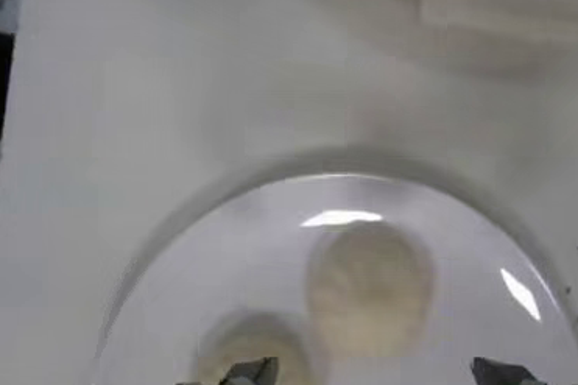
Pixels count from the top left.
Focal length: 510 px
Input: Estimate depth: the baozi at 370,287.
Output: The camera is 34.1 cm from the baozi at 370,287.
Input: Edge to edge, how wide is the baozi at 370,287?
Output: Something like 8.4 cm.
